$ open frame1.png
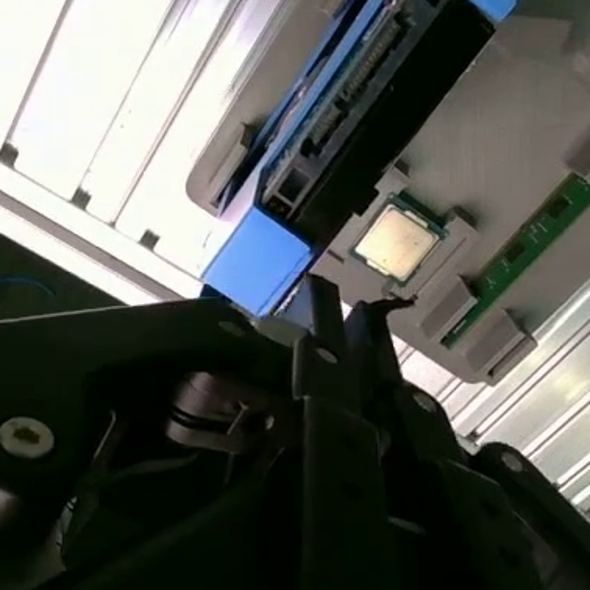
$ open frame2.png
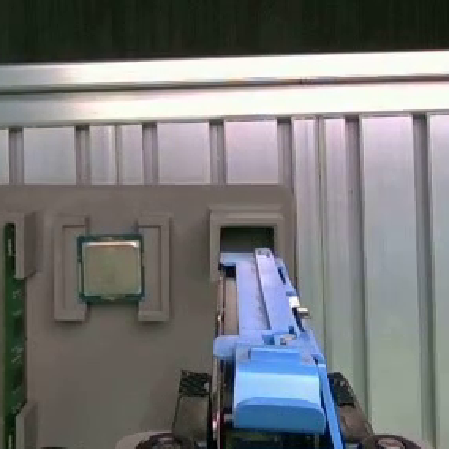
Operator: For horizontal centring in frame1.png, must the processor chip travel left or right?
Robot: Left
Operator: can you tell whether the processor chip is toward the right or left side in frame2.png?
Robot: Left
